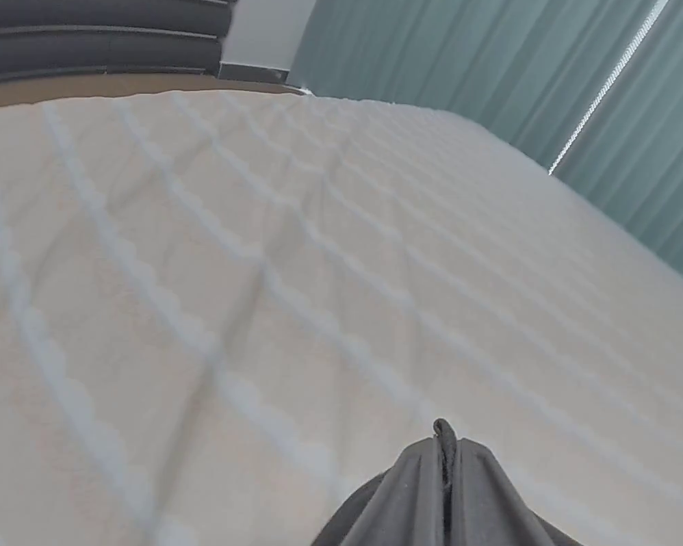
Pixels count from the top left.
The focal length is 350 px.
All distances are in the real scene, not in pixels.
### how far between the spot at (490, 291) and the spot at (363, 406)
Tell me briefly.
Around 0.21 m, point to point.

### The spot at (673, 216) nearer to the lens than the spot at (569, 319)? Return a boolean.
False

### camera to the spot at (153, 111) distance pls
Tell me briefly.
Close to 0.38 m.

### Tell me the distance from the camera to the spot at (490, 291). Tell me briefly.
0.35 m or so.

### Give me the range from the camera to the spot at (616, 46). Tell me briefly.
0.97 m, roughly.

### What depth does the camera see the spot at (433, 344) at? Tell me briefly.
It's about 0.27 m away.

